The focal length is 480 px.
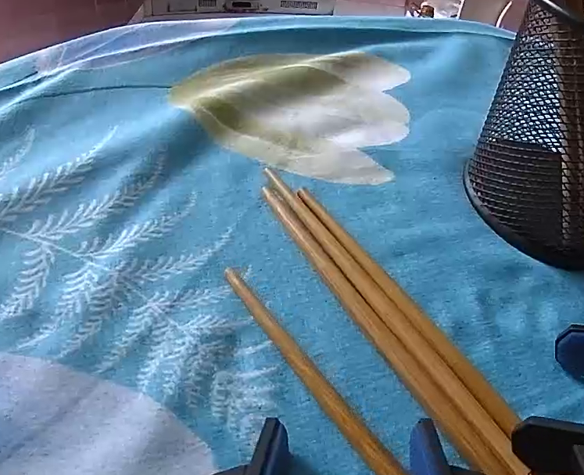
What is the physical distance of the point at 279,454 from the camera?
4.11 inches

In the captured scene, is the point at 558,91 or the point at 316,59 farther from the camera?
the point at 316,59

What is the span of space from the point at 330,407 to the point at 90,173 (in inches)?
5.44

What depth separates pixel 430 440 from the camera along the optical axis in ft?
0.337

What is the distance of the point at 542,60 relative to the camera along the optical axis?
0.477 ft

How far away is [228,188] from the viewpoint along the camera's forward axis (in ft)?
0.633

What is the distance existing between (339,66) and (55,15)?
1.297m

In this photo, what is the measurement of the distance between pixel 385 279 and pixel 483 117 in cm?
14.1

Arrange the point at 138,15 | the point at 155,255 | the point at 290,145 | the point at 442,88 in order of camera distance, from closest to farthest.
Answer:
1. the point at 155,255
2. the point at 290,145
3. the point at 442,88
4. the point at 138,15

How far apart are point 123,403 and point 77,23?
159.5cm

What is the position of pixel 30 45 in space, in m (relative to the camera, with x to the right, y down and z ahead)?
(-0.689, -0.523, 1.060)

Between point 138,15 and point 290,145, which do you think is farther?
point 138,15

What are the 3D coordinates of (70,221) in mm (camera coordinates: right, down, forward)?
(-87, -9, 176)

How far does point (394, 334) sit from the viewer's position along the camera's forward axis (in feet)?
0.482

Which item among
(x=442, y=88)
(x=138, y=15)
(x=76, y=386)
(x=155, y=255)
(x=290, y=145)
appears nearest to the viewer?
(x=76, y=386)

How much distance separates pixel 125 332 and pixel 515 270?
5.65 inches

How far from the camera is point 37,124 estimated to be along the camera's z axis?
0.721 ft

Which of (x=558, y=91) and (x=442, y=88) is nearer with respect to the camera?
(x=558, y=91)

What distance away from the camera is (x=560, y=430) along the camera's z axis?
3.94 inches

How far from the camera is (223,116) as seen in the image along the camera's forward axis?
223 mm

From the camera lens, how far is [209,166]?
20.1cm

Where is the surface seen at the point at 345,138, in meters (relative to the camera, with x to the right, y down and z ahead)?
(0.024, -0.046, 0.221)

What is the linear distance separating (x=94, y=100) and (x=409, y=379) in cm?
20.6
